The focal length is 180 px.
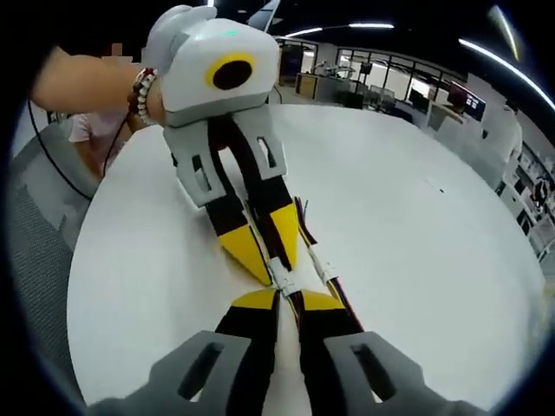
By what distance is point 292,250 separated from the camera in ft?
0.436

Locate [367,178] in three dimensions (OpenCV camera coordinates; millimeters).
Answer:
(122, -49, 246)

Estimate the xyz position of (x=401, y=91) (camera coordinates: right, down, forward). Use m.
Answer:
(3.321, -3.388, 3.539)

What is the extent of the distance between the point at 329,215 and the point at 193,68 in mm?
171

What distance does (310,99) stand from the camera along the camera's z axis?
167.52 inches

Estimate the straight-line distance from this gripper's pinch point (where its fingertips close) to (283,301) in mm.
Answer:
16

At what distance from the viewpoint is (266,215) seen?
128 millimetres

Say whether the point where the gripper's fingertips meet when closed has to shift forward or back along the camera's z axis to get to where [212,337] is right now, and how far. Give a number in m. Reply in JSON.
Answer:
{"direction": "back", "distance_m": 0.070}

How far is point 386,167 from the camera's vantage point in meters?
0.281

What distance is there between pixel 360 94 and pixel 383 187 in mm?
4814

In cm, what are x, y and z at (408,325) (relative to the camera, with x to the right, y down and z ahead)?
(10.2, 9.4, 10.3)

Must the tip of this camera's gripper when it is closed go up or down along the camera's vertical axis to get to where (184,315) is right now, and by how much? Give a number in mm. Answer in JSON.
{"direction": "down", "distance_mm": 19}

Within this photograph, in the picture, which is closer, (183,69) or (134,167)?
(183,69)

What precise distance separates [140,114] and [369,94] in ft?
18.508

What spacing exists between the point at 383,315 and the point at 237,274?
0.121 meters

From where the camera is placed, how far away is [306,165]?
25.1cm

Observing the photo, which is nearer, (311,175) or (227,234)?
(227,234)

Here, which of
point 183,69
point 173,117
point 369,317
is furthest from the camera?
point 369,317

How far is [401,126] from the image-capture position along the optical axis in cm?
58.2

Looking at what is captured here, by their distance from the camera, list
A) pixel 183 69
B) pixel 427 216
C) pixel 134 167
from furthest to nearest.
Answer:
pixel 134 167 > pixel 427 216 > pixel 183 69

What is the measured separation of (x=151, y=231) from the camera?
0.488 feet

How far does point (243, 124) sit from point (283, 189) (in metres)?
0.058

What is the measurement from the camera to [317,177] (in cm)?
23.3

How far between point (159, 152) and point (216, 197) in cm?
25.6

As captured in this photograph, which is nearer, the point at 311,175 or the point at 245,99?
the point at 245,99

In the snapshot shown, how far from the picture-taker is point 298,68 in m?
4.478

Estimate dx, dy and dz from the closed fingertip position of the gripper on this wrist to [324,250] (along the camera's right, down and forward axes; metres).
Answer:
(0.023, -0.022, 0.024)
